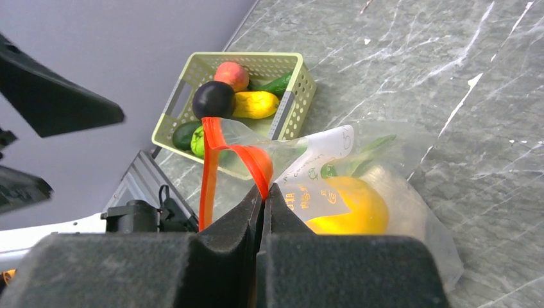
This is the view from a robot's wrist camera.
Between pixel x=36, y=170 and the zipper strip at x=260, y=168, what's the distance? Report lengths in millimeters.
689 mm.
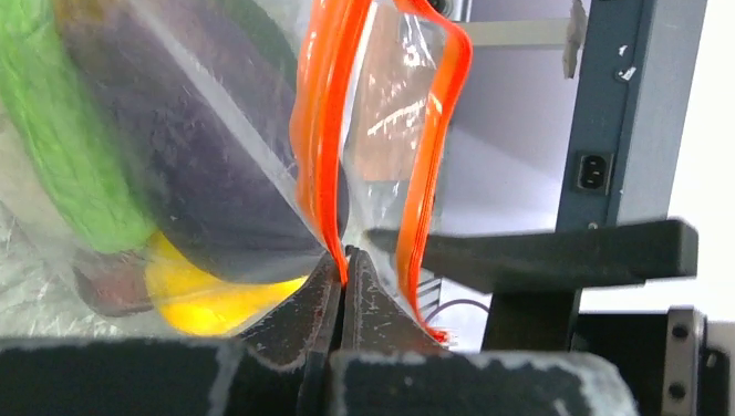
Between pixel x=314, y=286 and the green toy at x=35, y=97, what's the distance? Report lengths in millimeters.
189 mm.
